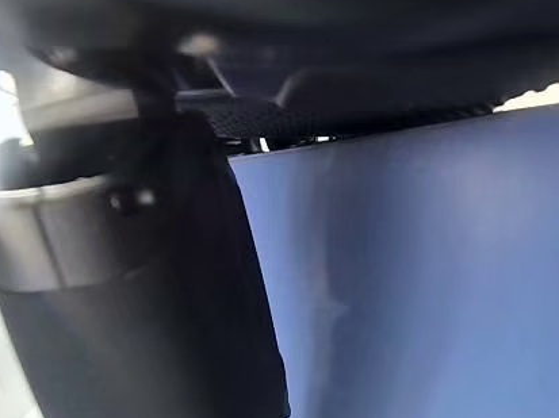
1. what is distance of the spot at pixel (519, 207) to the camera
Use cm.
8.6 centimeters
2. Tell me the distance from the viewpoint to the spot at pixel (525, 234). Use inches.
3.4 inches
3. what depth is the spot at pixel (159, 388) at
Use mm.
45 millimeters
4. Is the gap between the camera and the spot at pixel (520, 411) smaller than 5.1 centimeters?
no
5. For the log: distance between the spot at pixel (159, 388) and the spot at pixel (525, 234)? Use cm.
8.1 centimeters
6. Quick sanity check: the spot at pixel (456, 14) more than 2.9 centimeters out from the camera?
yes
